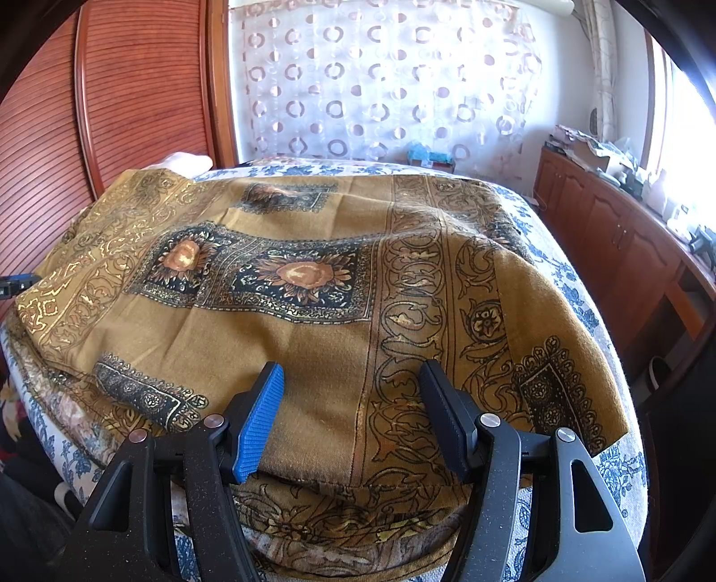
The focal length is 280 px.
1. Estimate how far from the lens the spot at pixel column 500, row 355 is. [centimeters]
10.8 centimeters
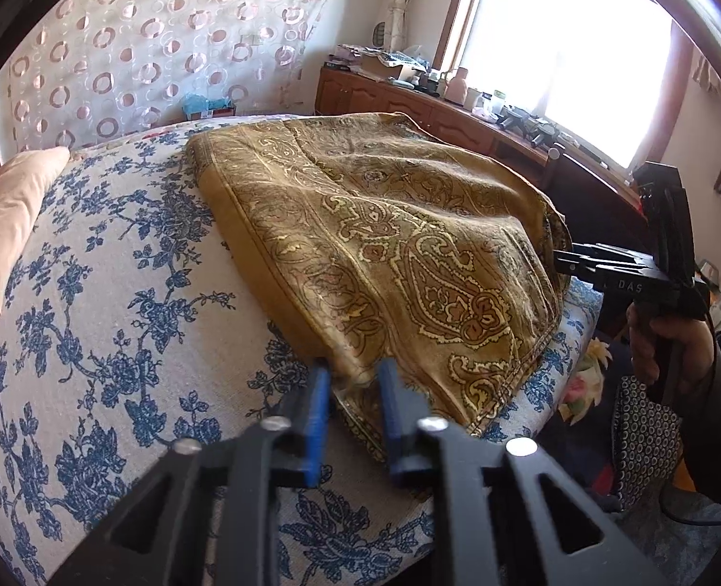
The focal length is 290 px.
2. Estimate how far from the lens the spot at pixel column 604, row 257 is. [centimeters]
22.3 centimeters
